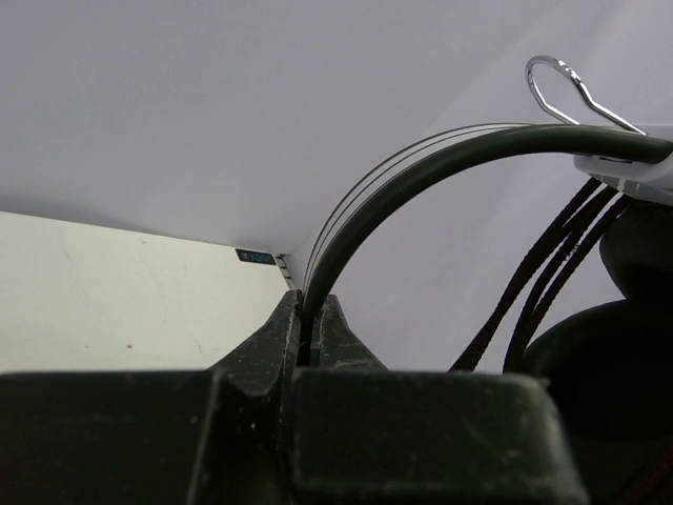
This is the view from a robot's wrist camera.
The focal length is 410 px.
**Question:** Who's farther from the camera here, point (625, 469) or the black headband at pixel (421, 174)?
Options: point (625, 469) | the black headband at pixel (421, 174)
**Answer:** point (625, 469)

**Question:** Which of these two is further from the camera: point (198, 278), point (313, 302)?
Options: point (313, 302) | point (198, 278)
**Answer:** point (198, 278)

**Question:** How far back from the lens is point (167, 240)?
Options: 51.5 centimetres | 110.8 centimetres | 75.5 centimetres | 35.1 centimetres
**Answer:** 75.5 centimetres

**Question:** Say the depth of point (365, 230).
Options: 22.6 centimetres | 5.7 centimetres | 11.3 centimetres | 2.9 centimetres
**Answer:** 11.3 centimetres

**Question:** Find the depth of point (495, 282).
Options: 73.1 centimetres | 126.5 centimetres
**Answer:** 73.1 centimetres

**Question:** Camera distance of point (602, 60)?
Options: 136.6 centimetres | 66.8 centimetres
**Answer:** 66.8 centimetres

